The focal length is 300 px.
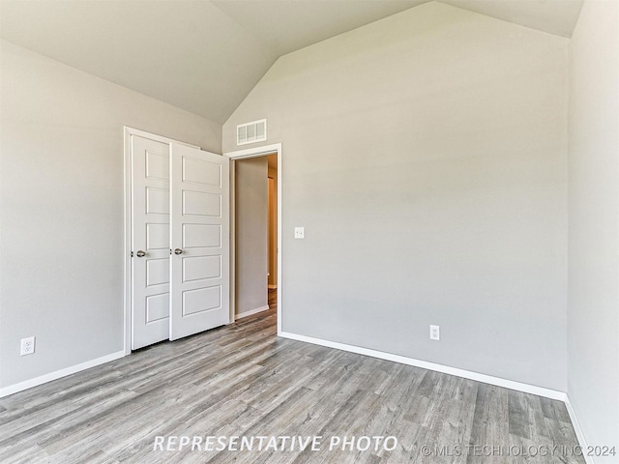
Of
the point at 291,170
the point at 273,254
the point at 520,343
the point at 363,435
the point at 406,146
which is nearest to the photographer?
the point at 363,435

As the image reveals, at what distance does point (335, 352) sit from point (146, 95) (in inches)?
127

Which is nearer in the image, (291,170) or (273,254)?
(291,170)

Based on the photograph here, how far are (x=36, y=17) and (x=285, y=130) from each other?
83.9 inches

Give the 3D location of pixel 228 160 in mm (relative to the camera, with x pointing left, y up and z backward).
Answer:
(1022, 900, -3855)

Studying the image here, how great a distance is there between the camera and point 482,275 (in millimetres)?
2398

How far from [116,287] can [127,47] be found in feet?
7.02

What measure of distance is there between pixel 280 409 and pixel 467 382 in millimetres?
1479

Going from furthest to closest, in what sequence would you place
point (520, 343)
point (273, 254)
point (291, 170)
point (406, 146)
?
1. point (273, 254)
2. point (291, 170)
3. point (406, 146)
4. point (520, 343)

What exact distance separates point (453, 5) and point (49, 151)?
3.47 meters

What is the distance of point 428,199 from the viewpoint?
261cm

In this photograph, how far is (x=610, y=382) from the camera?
4.16 ft

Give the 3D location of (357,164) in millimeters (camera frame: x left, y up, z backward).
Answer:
(-469, 658, -2982)

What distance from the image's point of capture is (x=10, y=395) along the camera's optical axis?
219 centimetres

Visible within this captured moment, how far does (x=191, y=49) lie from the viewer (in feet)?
9.50

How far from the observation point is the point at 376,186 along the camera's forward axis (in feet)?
9.44

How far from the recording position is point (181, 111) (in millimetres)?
3457

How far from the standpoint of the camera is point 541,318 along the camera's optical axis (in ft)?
7.22

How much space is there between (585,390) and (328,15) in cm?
333

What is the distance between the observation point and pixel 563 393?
6.97ft

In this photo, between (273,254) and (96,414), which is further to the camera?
(273,254)

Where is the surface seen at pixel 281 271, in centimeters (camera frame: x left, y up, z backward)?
(31, -45, -347)

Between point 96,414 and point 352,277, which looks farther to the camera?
point 352,277
